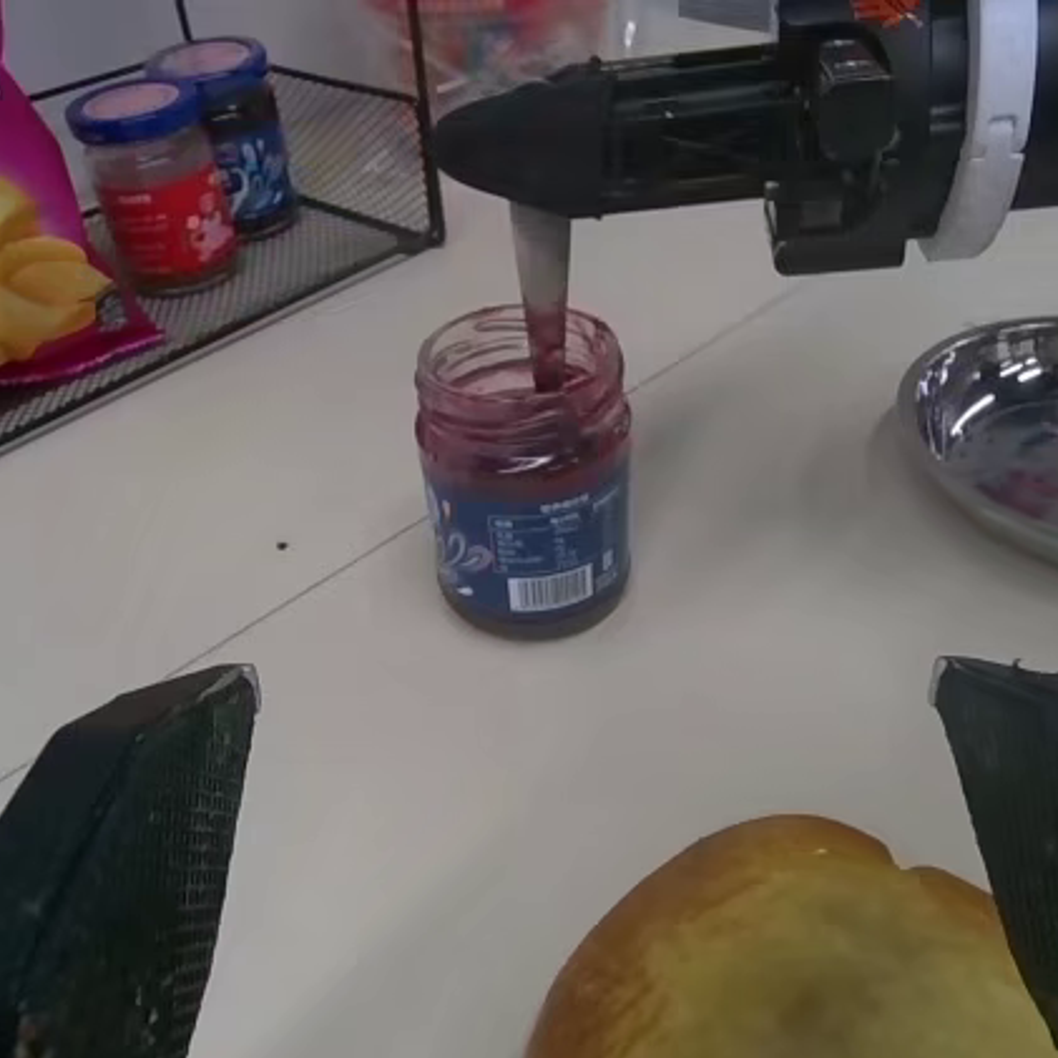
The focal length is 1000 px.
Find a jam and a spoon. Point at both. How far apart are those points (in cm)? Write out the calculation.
Jam: at (526, 483), depth ≈ 25.2 cm
Spoon: at (541, 290), depth ≈ 25.1 cm
Gap in the image plane ≈ 4.9 cm
Depth gap = 25.2 - 25.1 = 0.1 cm
Straight-line distance = √(gap in the image plane² + depth gap²) = √(4.9² + 0.1²) = 4.9 cm
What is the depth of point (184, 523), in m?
0.348
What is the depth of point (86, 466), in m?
0.380
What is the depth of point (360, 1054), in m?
0.207
